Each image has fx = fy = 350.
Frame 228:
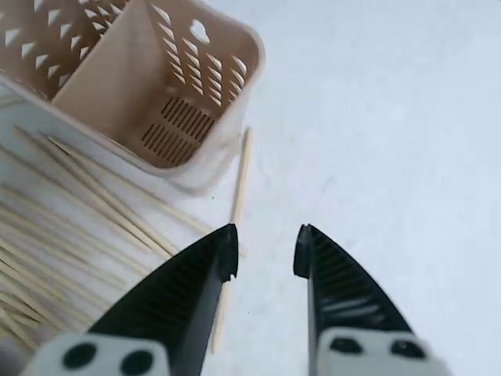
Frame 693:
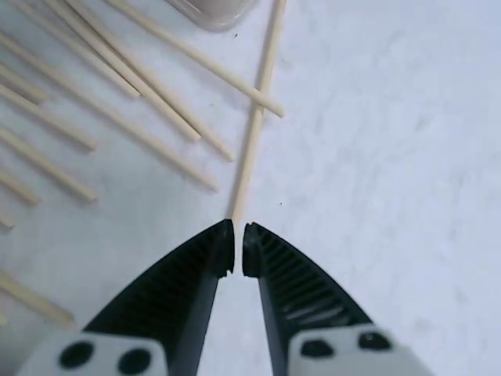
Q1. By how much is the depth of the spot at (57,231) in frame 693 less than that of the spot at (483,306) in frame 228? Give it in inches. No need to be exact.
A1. 5 inches

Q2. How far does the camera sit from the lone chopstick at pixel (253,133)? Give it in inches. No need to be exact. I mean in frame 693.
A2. approximately 8 inches

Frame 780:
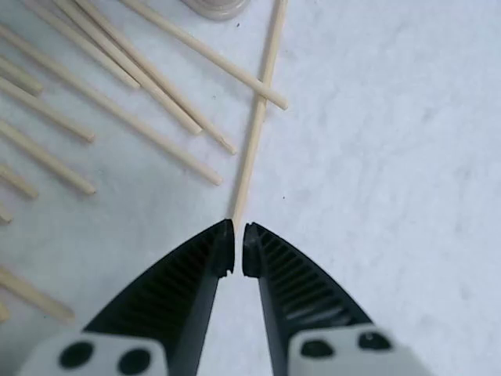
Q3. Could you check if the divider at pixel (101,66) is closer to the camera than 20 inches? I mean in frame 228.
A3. yes

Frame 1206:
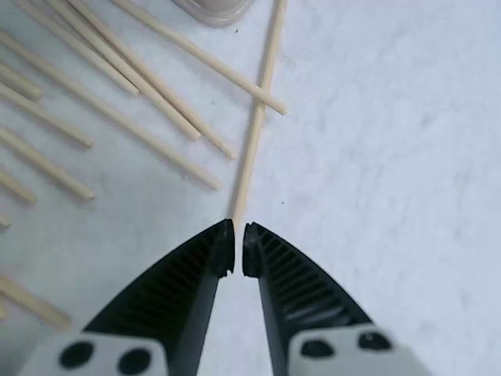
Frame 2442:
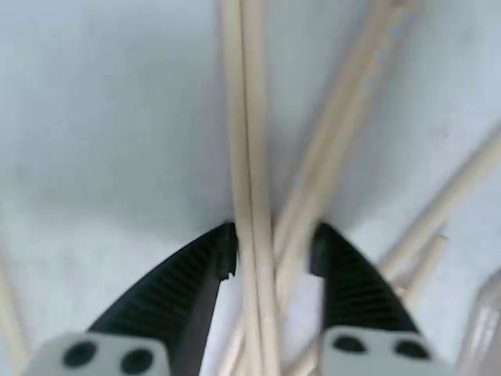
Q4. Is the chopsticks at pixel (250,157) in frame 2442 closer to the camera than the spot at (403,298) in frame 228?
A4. yes

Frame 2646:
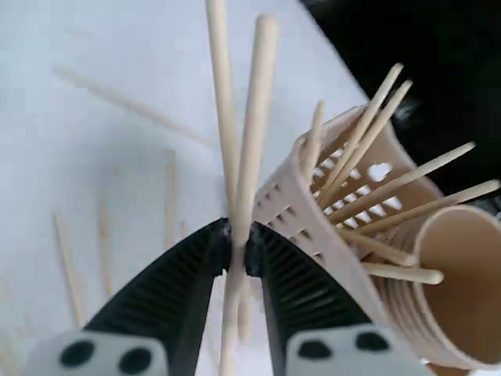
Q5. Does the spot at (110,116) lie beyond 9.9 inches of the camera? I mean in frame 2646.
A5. yes

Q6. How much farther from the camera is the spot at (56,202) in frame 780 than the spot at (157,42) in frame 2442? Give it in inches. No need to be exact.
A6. 2 inches

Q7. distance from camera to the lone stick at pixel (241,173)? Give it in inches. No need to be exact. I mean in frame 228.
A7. approximately 12 inches

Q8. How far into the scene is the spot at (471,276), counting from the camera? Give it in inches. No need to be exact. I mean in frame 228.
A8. approximately 12 inches

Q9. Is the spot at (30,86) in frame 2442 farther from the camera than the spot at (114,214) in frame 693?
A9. no

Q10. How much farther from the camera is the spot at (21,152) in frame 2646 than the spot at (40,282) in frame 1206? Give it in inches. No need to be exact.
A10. 5 inches

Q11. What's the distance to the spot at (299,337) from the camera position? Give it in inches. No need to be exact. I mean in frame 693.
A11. approximately 3 inches

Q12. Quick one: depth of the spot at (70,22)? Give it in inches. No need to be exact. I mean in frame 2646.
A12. approximately 13 inches

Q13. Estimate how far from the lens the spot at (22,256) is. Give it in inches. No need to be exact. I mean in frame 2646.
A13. approximately 10 inches

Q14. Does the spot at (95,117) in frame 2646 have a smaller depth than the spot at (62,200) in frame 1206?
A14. no

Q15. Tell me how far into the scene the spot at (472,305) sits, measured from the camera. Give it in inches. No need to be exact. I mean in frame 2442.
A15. approximately 6 inches

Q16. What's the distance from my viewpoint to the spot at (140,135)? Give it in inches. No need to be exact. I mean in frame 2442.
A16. approximately 5 inches

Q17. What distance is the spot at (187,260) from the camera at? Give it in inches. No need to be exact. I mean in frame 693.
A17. approximately 4 inches

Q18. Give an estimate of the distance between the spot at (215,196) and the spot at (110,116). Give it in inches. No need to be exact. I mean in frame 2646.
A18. approximately 5 inches

